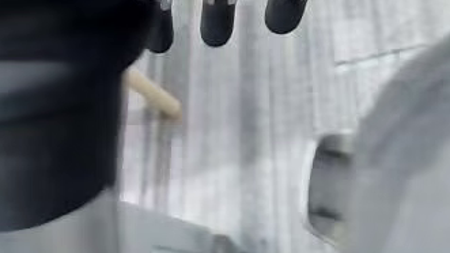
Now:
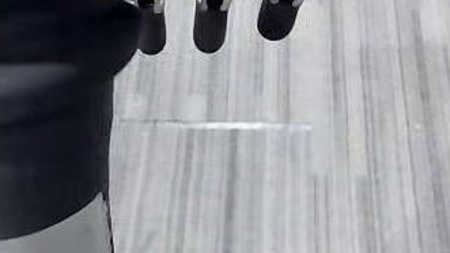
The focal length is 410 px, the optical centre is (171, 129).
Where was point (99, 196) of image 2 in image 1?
on the gripper
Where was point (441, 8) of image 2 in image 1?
out of view
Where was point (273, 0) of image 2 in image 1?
on the gripper
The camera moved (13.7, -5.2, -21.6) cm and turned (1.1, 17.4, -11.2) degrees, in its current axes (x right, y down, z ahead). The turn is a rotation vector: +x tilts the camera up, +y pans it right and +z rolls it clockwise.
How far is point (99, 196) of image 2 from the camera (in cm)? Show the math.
Same point in image 1: it moves with the camera, so can't triangulate
Depth ≈ 6.0 cm
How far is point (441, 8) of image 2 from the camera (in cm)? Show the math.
Same point in image 1: out of view, so can't triangulate
Depth ≈ 69.5 cm
